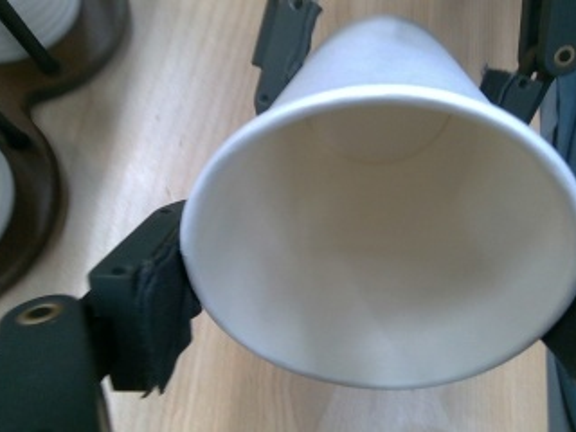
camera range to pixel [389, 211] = 12.5 cm.
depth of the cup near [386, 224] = 12.2 cm.
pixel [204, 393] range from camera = 17.3 cm.
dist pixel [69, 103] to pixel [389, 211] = 16.4 cm.
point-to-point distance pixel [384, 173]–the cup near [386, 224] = 2.4 cm.
